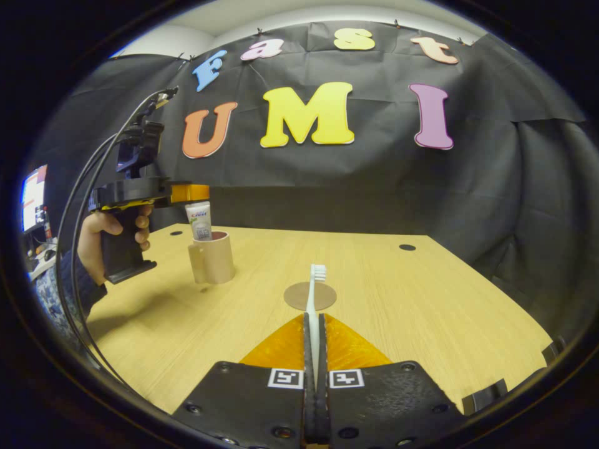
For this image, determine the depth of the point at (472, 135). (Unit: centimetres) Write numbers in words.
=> forty-three centimetres
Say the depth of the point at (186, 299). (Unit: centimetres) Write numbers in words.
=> thirty-one centimetres
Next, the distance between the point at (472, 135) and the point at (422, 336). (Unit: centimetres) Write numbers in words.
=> seventy-four centimetres
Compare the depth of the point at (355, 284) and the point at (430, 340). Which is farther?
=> the point at (355, 284)
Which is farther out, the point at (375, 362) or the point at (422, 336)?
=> the point at (422, 336)
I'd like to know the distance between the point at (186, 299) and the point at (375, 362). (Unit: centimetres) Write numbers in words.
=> thirty-five centimetres
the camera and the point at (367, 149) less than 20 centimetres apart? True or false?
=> false
